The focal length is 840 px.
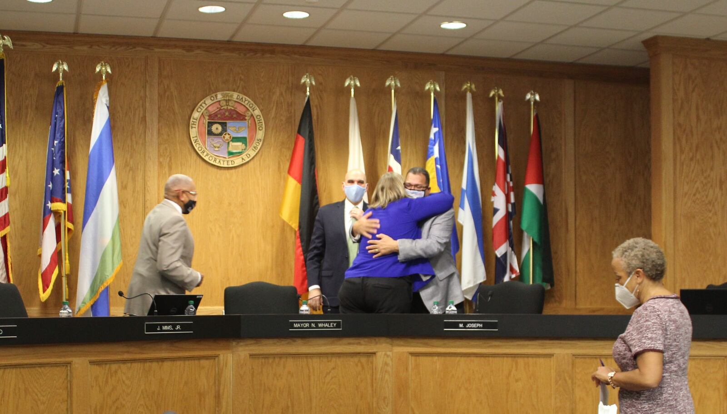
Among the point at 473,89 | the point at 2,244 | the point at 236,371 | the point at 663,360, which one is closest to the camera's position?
the point at 663,360

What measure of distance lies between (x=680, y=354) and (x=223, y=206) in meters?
4.58

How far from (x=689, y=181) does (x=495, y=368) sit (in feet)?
11.9

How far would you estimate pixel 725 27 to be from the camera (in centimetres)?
641

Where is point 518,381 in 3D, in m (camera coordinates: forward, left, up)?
(3.92, -0.72, -0.81)

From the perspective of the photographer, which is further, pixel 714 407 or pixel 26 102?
pixel 26 102

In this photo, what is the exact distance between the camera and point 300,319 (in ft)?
12.7

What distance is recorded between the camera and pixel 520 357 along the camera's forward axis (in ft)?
12.9

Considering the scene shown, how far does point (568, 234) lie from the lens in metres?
7.61

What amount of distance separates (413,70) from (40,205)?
3.24m

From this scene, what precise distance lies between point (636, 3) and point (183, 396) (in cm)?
407

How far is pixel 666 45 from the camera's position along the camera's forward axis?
6.72 meters

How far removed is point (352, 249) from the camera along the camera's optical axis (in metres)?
5.92

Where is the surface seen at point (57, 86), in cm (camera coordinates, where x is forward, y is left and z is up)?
(621, 225, 89)

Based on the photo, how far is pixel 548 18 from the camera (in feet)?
20.3

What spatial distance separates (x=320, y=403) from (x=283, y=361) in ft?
0.84

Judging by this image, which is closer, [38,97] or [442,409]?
[442,409]

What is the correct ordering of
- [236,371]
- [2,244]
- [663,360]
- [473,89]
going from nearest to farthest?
[663,360]
[236,371]
[2,244]
[473,89]

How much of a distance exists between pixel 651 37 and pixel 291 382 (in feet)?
14.6

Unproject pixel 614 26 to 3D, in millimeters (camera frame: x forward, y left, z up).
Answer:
(6395, -1909, 1368)

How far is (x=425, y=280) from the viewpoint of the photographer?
4629 millimetres

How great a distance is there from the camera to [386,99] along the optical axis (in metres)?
7.23
